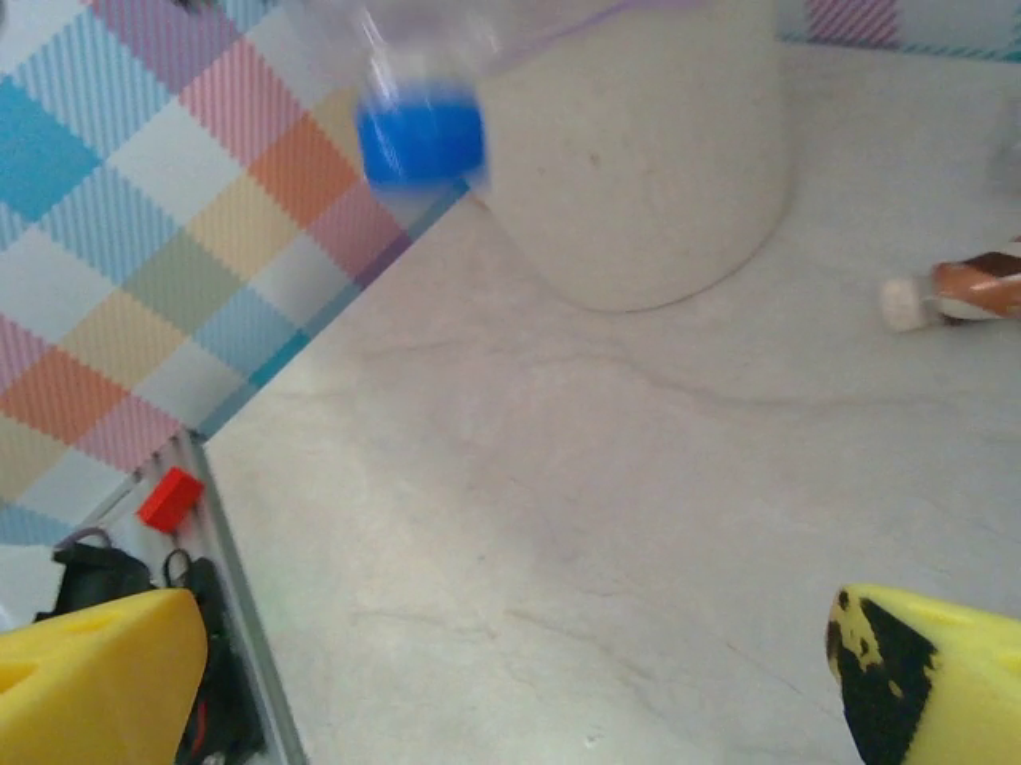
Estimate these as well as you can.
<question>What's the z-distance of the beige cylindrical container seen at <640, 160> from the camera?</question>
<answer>36.7 cm</answer>
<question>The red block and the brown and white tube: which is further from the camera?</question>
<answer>the red block</answer>
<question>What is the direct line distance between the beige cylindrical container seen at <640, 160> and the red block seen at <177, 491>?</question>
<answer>54.0 cm</answer>
